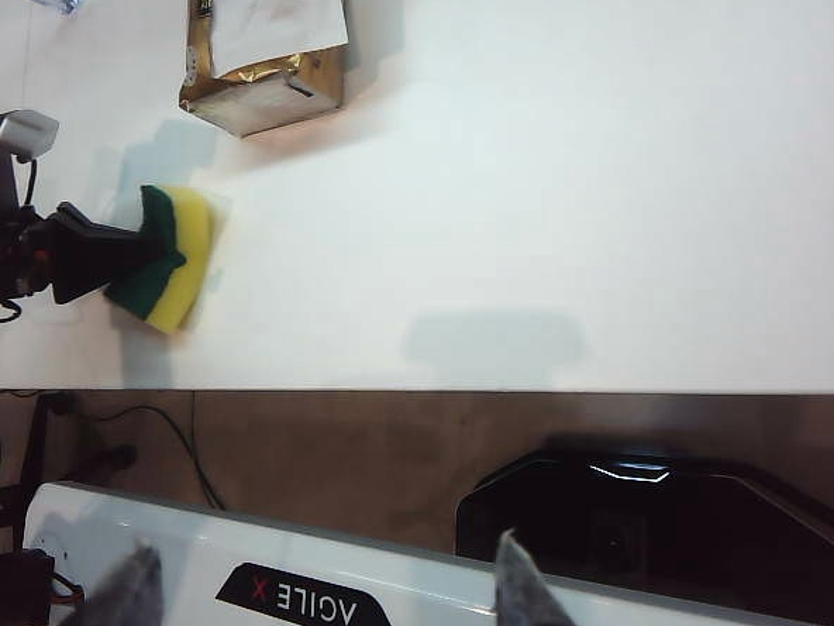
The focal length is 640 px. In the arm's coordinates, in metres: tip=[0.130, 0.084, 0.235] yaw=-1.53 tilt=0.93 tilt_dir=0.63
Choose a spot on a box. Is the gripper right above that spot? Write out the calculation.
Box: pixel (259, 96)
Where the gripper would land: (691, 470)
Gap right in the image ≈ -0.222 m
Gap up in the image ≈ 0.210 m
Image right, in the arm's axes = (cos(yaw), sin(yaw)) = (cos(-1.53), sin(-1.53)) = (0.041, -0.999)
Image up, in the arm's axes = (-sin(yaw), cos(yaw)) = (0.999, 0.041)
Move = gap right × image right + gap up × image up = -0.222 × (0.041, -0.999) + 0.210 × (0.999, 0.041) = (0.201, 0.230) m
Target = tip + move = (0.130, 0.084) + (0.201, 0.230) = (0.331, 0.314) m
Length of the move = √(0.201² + 0.230²) = 0.305 m
Lined up (within 0.02 m)? 0.305 ≥ 0.02, so no
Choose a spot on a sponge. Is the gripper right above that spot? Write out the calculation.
Sponge: pixel (159, 292)
Where the gripper would land: (691, 470)
Gap right in the image ≈ -0.351 m
Gap up in the image ≈ 0.104 m
Image right, in the arm's axes = (cos(yaw), sin(yaw)) = (cos(-1.53), sin(-1.53)) = (0.041, -0.999)
Image up, in the arm's axes = (-sin(yaw), cos(yaw)) = (0.999, 0.041)
Move = gap right × image right + gap up × image up = -0.351 × (0.041, -0.999) + 0.104 × (0.999, 0.041) = (0.090, 0.355) m
Target = tip + move = (0.130, 0.084) + (0.090, 0.355) = (0.220, 0.439) m
Length of the move = √(0.090² + 0.355²) = 0.366 m
Lined up (within 0.02 m)? 0.366 ≥ 0.02, so no
